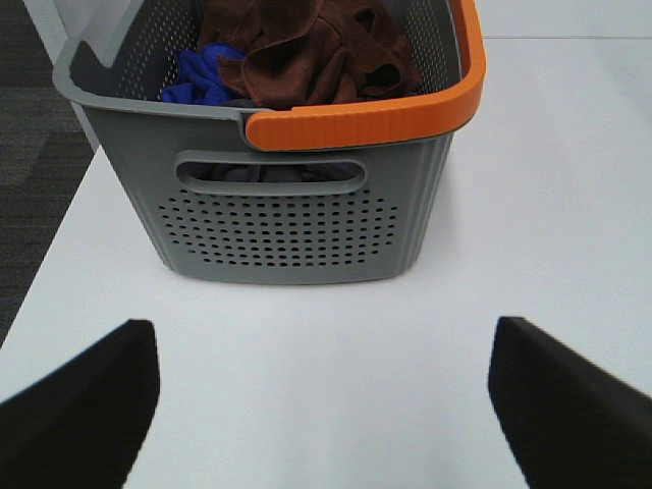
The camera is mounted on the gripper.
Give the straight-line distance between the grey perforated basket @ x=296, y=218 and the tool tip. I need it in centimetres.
The Euclidean distance from the gripper fingertips to the grey perforated basket @ x=296, y=218 is 24 cm.
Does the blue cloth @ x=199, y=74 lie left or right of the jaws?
Relative to the gripper, the blue cloth @ x=199, y=74 is on the left.
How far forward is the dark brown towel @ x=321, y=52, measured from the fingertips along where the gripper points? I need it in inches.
Measured along the approach axis, the fingertips are short of the dark brown towel @ x=321, y=52 by 14 in.
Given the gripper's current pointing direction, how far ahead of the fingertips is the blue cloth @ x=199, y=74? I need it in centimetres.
Ignoring sideways offset, the blue cloth @ x=199, y=74 is ahead of the fingertips along the tool axis by 40 cm.
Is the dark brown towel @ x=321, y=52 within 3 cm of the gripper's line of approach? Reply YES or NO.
NO.
